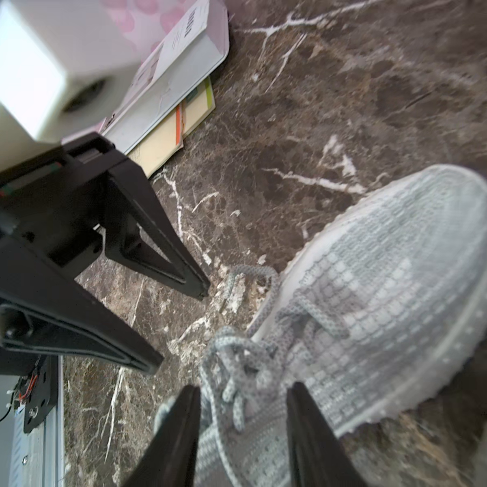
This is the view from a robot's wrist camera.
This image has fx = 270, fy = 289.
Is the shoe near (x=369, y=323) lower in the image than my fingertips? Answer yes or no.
no

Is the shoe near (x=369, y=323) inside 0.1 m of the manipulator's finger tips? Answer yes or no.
yes

